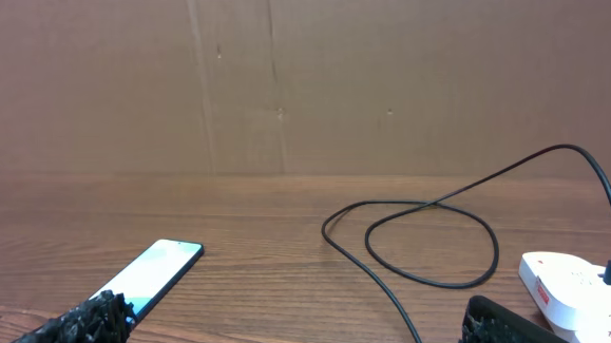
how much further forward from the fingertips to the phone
0.247 metres

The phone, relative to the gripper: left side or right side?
left

